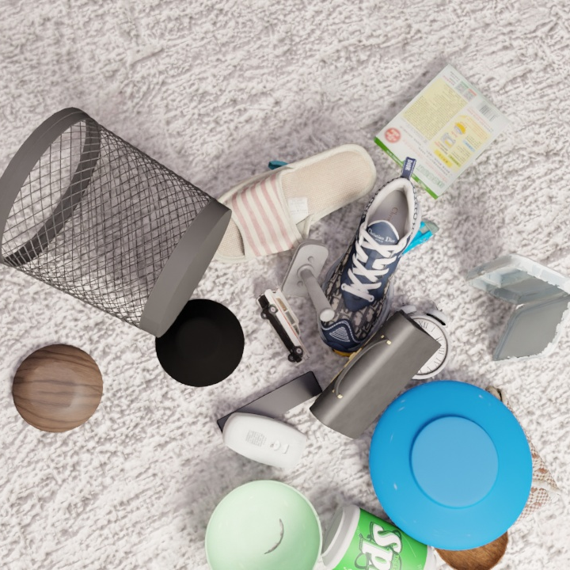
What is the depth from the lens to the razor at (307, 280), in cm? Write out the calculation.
Edge pixels: (311, 239), (318, 319)
Actual size across the view ≈ 10.8 cm
Apparent size = √((318 - 311)² + (319 - 239)²) = 80 px
Focal length ≈ 730 px
Distance from the camera = focal length × actual size / apparent size = 730 × 10.8 / 80 = 98.6 cm
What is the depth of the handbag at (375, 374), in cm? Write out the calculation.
Edge pixels: (420, 326), (328, 427)
Actual size across the view ≈ 17.3 cm
Apparent size = √((420 - 328)² + (427 - 326)²) = 137 px
Distance from the camera = focal length × actual size / apparent size = 730 × 17.3 / 137 = 92.2 cm
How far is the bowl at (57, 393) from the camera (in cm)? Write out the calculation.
Edge pixels: (11, 388), (102, 388)
Actual size across the view ≈ 12.2 cm
Apparent size = 102 - 11 = 91 px
Distance from the camera = focal length × actual size / apparent size = 730 × 12.2 / 91 = 97.9 cm
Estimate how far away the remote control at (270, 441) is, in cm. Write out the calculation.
Edge pixels: (224, 425), (303, 453)
Actual size across the view ≈ 11.5 cm
Apparent size = √((303 - 224)² + (453 - 425)²) = 84 px
Distance from the camera = focal length × actual size / apparent size = 730 × 11.5 / 84 = 99.9 cm
